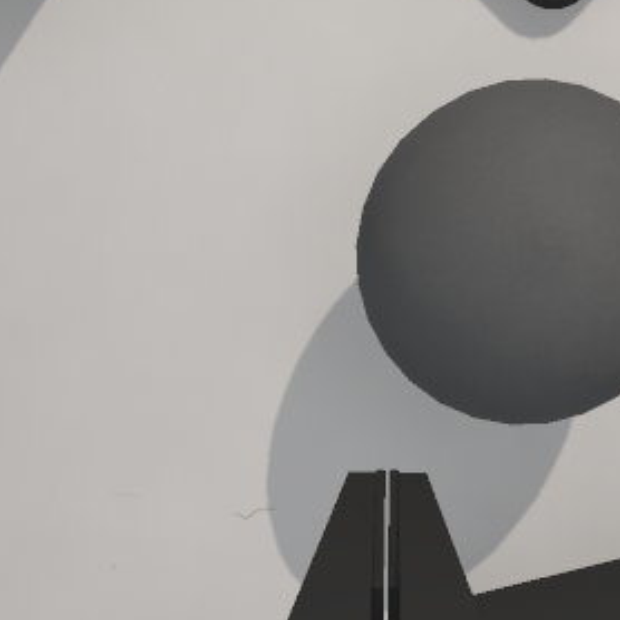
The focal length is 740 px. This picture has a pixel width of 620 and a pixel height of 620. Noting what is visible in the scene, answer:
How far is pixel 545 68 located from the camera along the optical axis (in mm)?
181

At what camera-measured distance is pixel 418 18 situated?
0.19 m

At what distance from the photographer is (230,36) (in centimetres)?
19.3

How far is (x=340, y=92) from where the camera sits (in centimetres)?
18.8

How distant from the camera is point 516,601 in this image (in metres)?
0.16

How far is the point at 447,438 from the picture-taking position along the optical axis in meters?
0.18

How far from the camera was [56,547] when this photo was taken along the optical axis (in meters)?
0.20

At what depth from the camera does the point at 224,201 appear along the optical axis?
0.629 feet

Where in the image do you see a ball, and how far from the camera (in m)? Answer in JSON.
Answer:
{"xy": [529, 250], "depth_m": 0.115}
